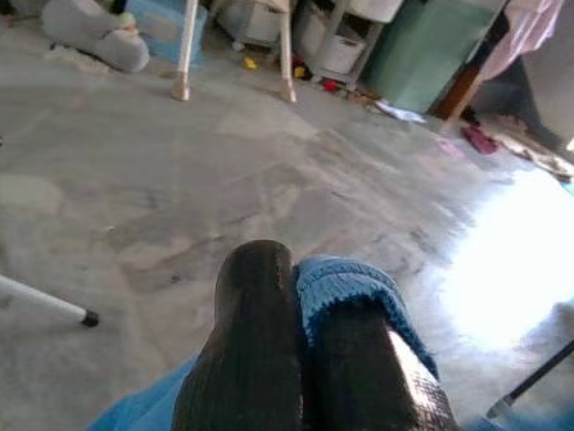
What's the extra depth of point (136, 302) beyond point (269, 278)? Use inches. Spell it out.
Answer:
thirty-seven inches
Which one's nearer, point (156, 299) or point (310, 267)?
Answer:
point (310, 267)
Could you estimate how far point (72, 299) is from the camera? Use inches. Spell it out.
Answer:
thirty-seven inches
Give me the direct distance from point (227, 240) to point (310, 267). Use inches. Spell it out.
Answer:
forty-seven inches
